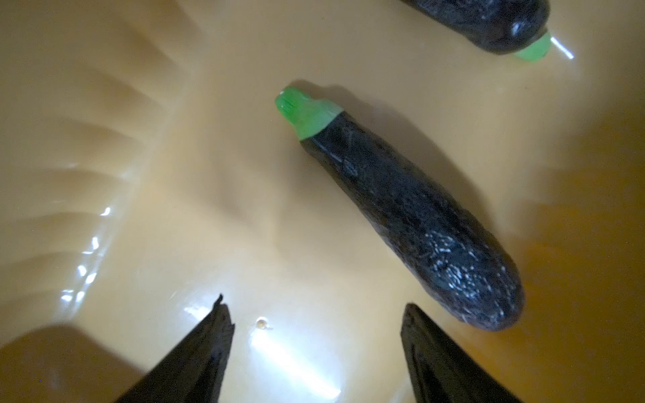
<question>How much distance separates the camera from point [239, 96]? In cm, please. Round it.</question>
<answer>12</answer>
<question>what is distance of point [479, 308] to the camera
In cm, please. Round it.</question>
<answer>10</answer>
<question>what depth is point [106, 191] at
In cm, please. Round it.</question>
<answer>11</answer>
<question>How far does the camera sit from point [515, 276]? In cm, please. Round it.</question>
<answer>10</answer>
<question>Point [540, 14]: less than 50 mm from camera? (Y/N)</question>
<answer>N</answer>
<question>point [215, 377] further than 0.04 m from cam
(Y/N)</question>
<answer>Y</answer>
